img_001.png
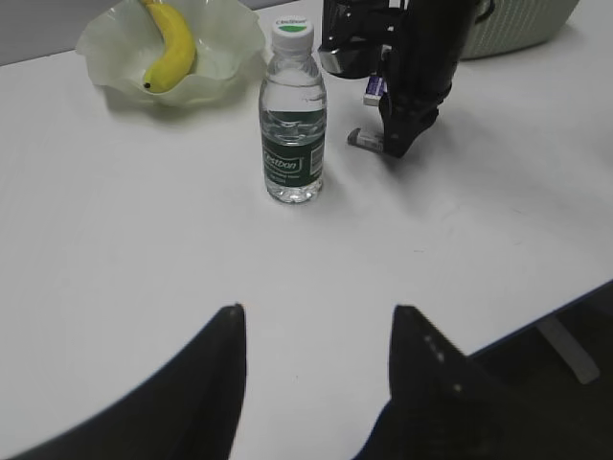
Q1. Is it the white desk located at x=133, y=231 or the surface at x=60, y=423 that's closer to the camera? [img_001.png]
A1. The surface at x=60, y=423.

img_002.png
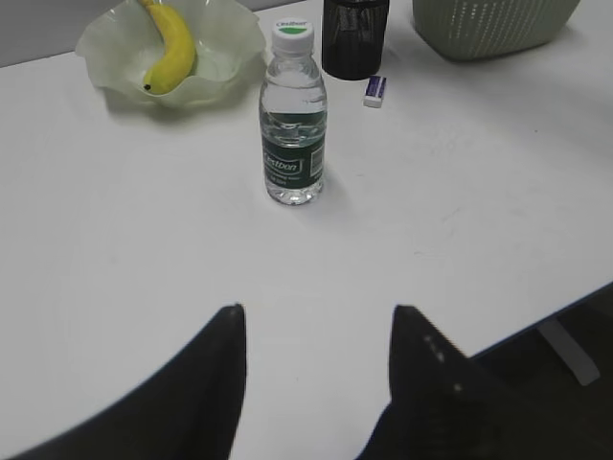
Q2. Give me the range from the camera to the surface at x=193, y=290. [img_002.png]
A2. 396 mm.

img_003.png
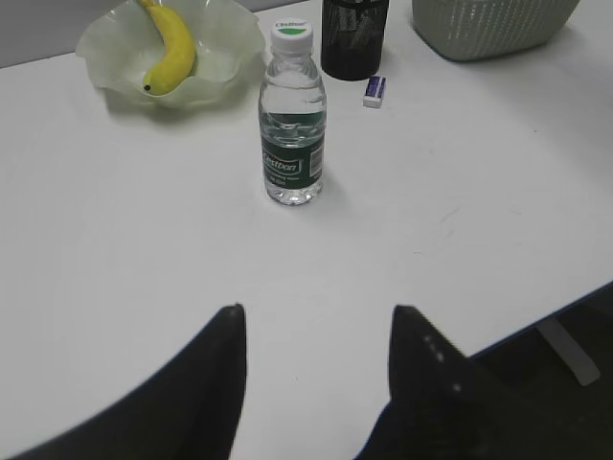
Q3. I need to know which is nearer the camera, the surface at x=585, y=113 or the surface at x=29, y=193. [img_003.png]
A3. The surface at x=29, y=193.

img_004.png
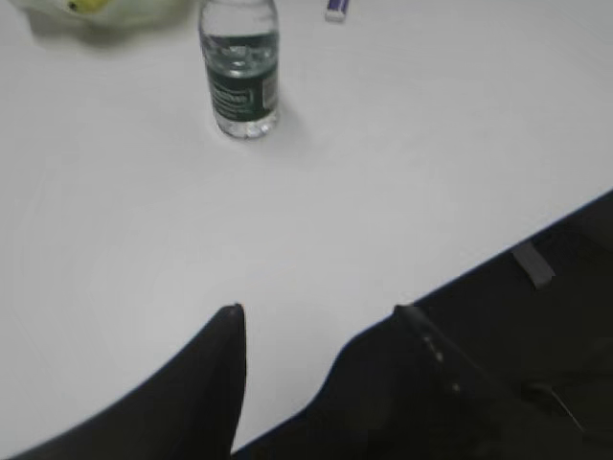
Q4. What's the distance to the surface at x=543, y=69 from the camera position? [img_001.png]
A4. 606 mm.

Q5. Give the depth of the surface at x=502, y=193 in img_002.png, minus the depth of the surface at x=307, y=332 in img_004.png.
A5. 137 mm.

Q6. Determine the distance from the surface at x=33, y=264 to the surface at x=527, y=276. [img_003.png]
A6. 427 mm.

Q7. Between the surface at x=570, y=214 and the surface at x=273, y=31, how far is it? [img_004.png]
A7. 281 mm.

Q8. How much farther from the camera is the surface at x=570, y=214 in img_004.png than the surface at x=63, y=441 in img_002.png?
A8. 328 mm.

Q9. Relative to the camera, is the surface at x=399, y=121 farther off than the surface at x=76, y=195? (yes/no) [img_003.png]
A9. Yes.

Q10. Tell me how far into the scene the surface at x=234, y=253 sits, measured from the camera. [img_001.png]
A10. 420 mm.

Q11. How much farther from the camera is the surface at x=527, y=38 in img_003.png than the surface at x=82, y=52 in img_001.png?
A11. 81 mm.

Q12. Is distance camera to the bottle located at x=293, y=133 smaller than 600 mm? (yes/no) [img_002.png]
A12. Yes.

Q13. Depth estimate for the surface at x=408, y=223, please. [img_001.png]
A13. 445 mm.

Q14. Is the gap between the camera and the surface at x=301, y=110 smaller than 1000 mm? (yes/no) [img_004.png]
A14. Yes.

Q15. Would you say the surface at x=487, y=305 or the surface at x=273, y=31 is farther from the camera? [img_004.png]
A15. The surface at x=487, y=305.

